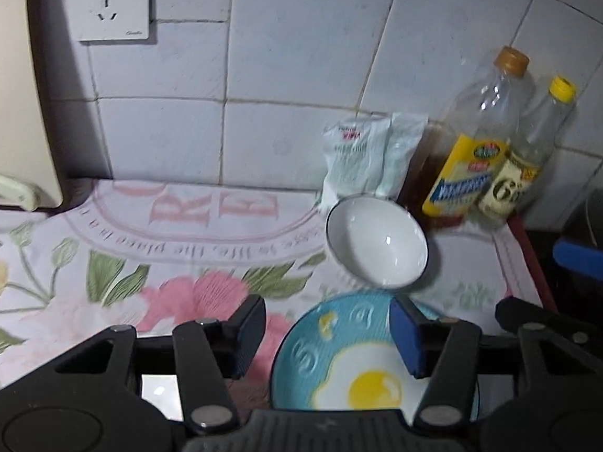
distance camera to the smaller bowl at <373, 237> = 45.3 cm
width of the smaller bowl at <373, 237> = 11.9 cm
